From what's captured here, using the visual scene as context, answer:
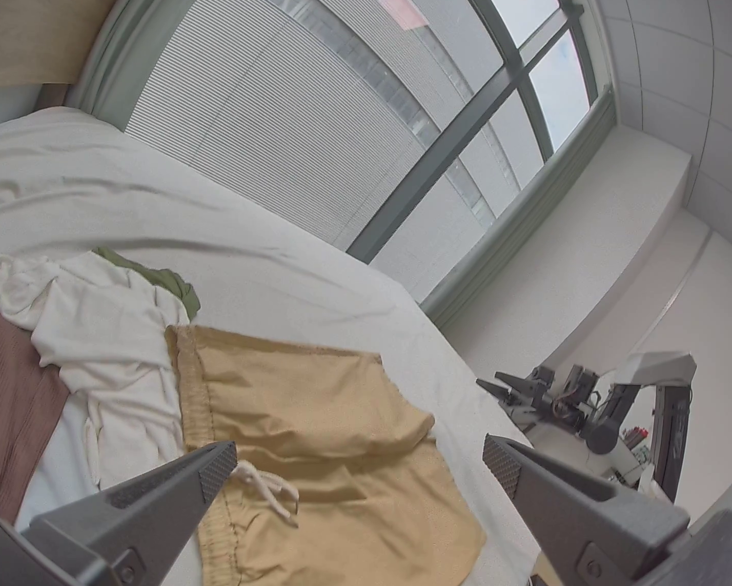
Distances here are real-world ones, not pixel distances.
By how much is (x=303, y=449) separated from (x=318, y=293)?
498mm

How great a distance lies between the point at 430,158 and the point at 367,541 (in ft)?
5.446

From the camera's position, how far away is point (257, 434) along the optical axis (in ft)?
0.767

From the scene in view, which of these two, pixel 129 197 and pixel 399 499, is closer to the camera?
pixel 399 499

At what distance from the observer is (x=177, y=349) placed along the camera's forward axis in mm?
240

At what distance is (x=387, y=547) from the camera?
9.59 inches

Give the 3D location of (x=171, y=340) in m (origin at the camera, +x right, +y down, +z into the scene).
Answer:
(-0.209, 0.049, 0.242)

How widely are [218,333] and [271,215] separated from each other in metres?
0.857

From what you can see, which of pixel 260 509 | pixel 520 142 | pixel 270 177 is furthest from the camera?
pixel 520 142

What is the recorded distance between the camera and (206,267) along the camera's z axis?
0.458m

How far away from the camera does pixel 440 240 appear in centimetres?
182.3

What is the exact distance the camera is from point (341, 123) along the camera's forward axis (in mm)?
1167

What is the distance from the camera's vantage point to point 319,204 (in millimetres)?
1366

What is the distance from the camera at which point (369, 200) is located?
1.513 meters

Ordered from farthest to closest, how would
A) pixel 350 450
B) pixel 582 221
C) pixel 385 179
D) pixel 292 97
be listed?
pixel 582 221, pixel 385 179, pixel 292 97, pixel 350 450

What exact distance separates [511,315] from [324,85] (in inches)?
78.42

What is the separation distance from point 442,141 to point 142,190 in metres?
1.492

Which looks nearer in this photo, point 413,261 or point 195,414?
point 195,414

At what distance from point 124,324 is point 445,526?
51.5 cm

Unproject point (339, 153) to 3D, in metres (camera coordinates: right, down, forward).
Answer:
(-0.129, -0.700, 1.255)

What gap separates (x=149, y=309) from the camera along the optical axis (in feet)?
0.801

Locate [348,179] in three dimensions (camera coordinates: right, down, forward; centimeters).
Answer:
(-8.7, -60.4, 136.8)

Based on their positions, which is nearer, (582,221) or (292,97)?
(292,97)
